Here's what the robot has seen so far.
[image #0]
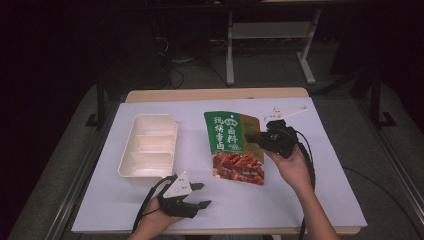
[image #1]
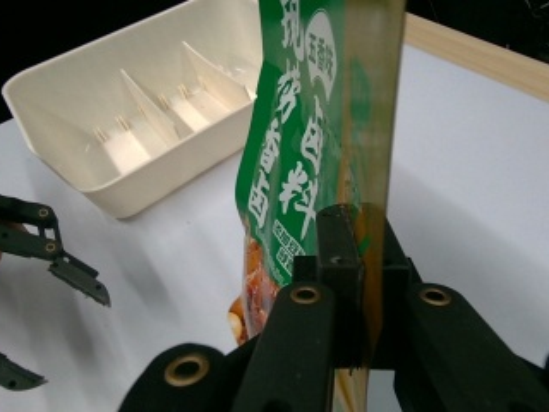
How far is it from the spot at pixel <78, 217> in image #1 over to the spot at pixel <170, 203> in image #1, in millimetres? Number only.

90

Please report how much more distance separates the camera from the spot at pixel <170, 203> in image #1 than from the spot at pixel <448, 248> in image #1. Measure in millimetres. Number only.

89

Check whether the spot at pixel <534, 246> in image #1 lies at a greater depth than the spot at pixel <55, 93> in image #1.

no

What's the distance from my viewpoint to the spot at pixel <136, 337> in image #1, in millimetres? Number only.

272

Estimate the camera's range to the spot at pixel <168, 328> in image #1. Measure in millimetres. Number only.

271

